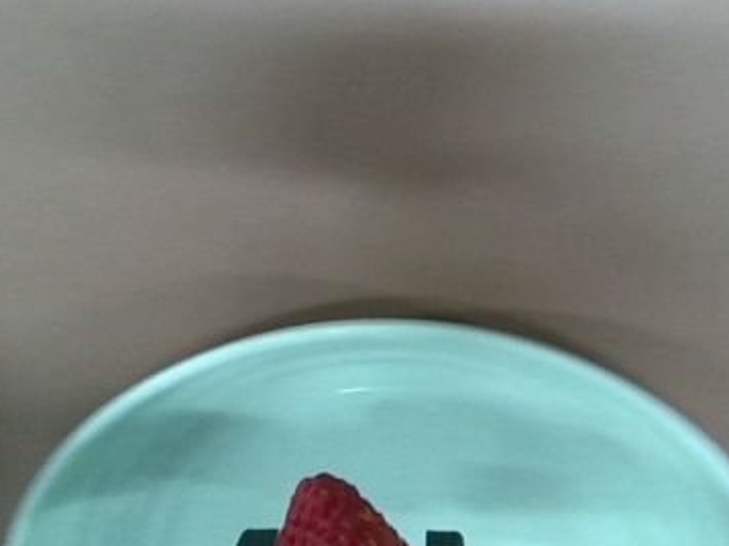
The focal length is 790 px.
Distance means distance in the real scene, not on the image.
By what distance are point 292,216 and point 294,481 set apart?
0.231 ft

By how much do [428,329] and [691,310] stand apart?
0.065 m

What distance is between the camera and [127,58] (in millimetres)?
169

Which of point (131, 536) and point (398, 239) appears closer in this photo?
point (398, 239)

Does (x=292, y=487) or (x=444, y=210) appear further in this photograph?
(x=292, y=487)

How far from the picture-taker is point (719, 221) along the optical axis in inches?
6.62

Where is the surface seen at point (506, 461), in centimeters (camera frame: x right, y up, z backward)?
(3.5, -4.7, -19.4)

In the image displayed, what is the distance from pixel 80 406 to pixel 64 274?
3.7 cm

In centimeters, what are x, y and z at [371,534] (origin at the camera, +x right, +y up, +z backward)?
(0.1, -4.6, -14.0)

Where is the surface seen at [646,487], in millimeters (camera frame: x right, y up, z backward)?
(69, -53, -190)

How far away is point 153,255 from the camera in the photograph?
18.6 cm

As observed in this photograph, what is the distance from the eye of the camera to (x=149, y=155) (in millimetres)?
177

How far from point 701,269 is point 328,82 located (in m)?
0.092

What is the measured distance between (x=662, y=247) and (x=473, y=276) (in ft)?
0.139

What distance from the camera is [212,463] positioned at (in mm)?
202

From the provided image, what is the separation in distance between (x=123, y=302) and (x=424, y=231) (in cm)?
7.5

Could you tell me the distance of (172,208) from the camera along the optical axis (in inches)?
7.13

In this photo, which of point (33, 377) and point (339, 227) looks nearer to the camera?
point (339, 227)

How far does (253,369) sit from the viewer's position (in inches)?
7.01

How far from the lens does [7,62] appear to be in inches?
6.79

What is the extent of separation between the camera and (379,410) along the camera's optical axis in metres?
0.191
